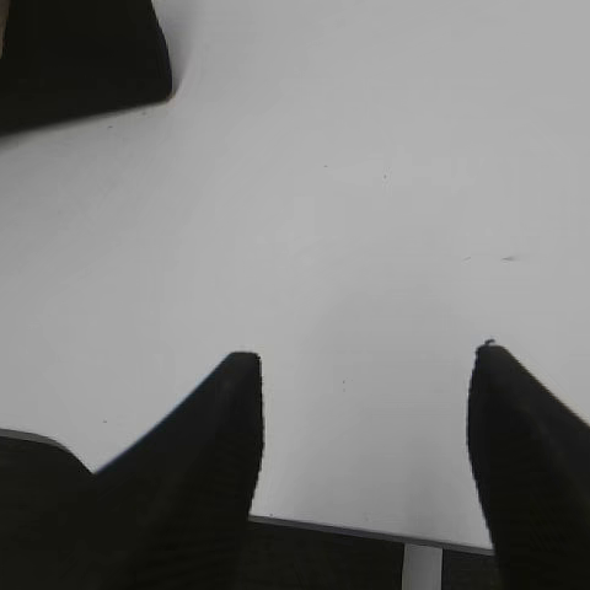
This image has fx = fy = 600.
<question>how much left or right till im lined up with the black bag near 65,51
Measure in mm. Return JSON. Count right as positive.</question>
<answer>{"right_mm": -182}</answer>
<question>What advance is still needed to bring the fingertips level with the black bag near 65,51, in mm? Return JSON.</question>
<answer>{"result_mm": 305}</answer>
<question>wrist cam says up or down from the gripper's centerline for the black bag near 65,51? Return JSON.</question>
<answer>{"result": "up"}</answer>
